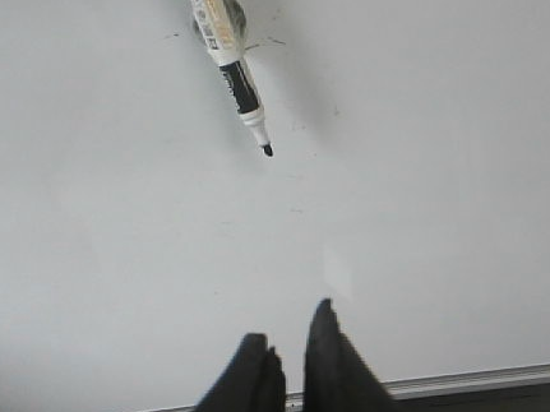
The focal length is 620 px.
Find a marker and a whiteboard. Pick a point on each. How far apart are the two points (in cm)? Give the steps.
Marker: at (226, 45), depth ~ 33.1 cm
Whiteboard: at (484, 176), depth ~ 41.1 cm
Gap in the image plane ~ 17.1 cm
Depth gap = 41.1 - 33.1 = 8.0 cm
Distance = sqrt(gap in the image plane**2 + depth gap**2) = sqrt(17.1**2 + 8.0**2) = 18.9 cm
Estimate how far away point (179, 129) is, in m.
0.379
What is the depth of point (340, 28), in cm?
35.8
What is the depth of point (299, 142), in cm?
39.0
